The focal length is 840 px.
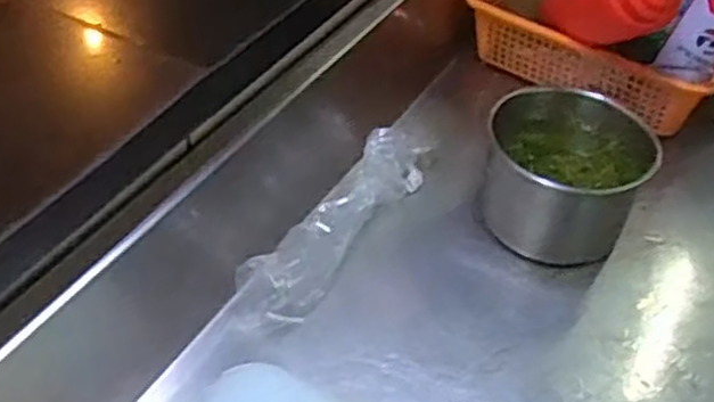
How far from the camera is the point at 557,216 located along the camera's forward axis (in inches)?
29.48

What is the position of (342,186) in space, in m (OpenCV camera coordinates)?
(-0.014, -0.014, 0.803)

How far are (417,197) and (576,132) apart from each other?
6.66 inches

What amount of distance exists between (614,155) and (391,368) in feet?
0.98

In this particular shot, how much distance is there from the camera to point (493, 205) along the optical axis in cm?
79.5

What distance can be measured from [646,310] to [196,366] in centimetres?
39.3

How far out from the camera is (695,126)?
88.1 cm

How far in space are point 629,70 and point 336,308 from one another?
404mm

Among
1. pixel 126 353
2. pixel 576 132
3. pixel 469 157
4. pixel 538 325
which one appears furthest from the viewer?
pixel 469 157

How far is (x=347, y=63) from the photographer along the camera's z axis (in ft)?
3.38

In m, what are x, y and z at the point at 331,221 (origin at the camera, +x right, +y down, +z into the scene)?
(-0.023, 0.018, 0.764)

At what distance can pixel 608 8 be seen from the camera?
814mm

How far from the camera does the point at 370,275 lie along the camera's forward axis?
777 millimetres

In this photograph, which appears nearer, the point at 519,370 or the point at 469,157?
the point at 519,370

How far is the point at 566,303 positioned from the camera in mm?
763

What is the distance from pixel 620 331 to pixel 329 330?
0.25 m

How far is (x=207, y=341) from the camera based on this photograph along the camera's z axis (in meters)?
0.71

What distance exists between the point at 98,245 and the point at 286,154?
0.782 ft

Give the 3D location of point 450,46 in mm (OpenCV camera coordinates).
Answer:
(113, -187, 1007)

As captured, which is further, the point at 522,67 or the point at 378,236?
the point at 522,67

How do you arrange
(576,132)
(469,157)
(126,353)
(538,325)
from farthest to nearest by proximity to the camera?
(469,157)
(576,132)
(538,325)
(126,353)

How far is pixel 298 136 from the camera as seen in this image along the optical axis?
2.576 feet
